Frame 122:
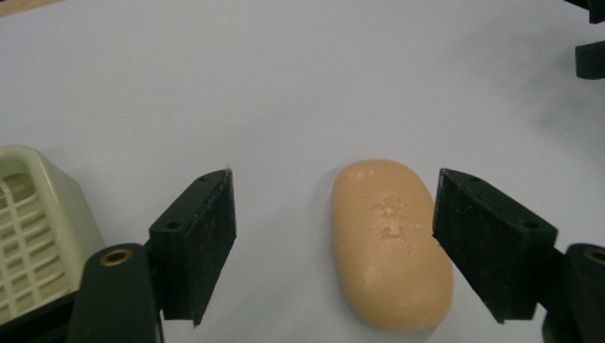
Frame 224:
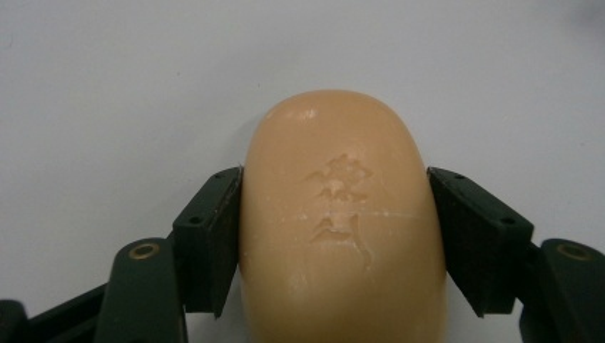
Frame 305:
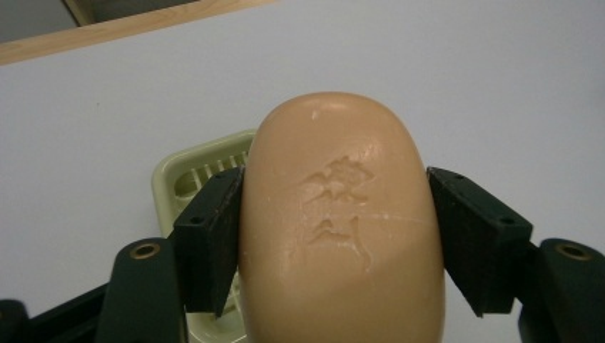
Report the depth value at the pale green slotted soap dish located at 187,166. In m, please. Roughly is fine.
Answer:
About 0.20 m.
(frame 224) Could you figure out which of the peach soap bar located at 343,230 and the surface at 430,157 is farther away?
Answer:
The surface at 430,157.
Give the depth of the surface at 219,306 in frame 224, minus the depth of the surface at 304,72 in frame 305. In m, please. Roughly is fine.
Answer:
-0.22 m.
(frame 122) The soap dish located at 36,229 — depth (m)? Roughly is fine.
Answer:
About 0.15 m.
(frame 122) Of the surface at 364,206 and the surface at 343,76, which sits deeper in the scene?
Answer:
The surface at 343,76.
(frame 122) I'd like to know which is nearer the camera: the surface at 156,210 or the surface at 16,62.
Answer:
The surface at 156,210.
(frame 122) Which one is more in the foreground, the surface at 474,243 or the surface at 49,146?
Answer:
The surface at 474,243.
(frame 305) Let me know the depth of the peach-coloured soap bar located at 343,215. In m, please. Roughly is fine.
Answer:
About 0.08 m.
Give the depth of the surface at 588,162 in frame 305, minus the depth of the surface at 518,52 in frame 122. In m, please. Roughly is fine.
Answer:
-0.04 m.
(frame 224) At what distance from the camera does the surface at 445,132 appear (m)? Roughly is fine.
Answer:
About 0.13 m.
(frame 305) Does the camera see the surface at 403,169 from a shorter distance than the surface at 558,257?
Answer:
No.
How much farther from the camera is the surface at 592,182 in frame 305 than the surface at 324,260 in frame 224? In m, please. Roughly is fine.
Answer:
0.16 m.
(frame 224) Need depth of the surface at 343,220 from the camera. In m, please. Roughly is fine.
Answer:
About 0.07 m.
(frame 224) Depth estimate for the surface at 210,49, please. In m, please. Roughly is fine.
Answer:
About 0.14 m.
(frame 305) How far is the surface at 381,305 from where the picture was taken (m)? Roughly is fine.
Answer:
About 0.07 m.
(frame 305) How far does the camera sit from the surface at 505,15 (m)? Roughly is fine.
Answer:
About 0.36 m.
